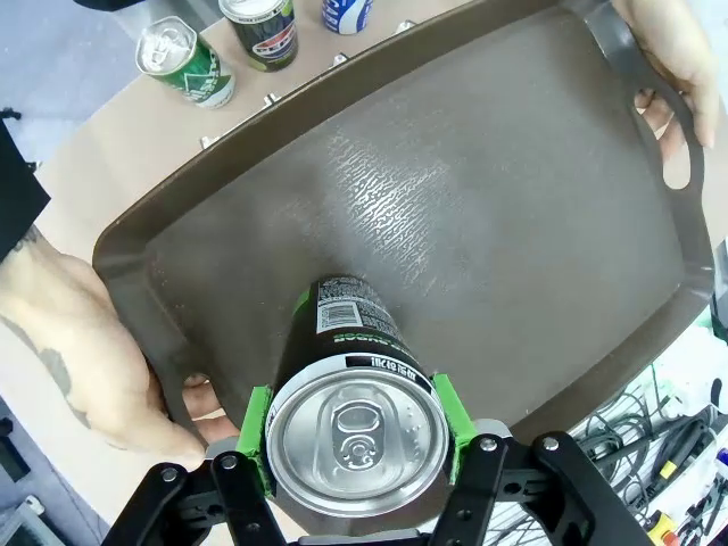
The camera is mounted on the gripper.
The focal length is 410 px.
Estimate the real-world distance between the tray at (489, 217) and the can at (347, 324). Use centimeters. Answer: 15.3 cm
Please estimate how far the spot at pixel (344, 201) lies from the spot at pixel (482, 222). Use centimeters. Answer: 9.2 cm
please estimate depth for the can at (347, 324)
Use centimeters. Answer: 15.2 cm
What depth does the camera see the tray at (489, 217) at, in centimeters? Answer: 26.1 cm
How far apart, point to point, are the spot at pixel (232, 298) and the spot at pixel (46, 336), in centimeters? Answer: 12.2 cm
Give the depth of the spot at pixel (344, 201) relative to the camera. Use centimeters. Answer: 25.1 cm
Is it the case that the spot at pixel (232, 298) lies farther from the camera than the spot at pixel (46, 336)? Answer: yes
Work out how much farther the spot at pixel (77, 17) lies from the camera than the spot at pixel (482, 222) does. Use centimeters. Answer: 77.2 cm
